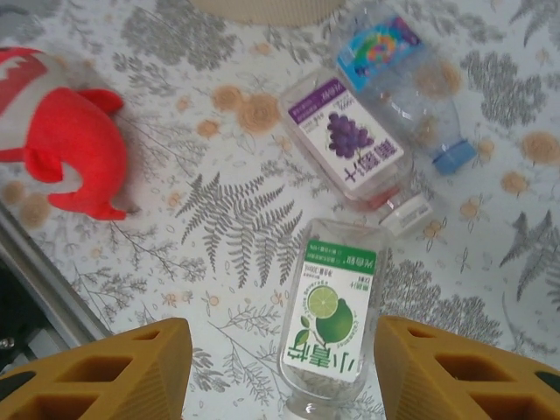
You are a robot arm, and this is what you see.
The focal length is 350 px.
Input: Pushing the red fish in a straight line until it touches the lime bottle at 325,352: which way does the red fish travel in the camera's view, left or right?
A) right B) left
Output: A)
Input: Sweeping your gaze up the frame from its lower edge, which would you notice first, the red fish or the lime bottle at 325,352?
A) the lime bottle B) the red fish
Output: A)
Input: In a copy of this image mirrored top-to-bottom, is the lime bottle at 325,352 to the right or left of the red fish?
A) left B) right
Output: B)
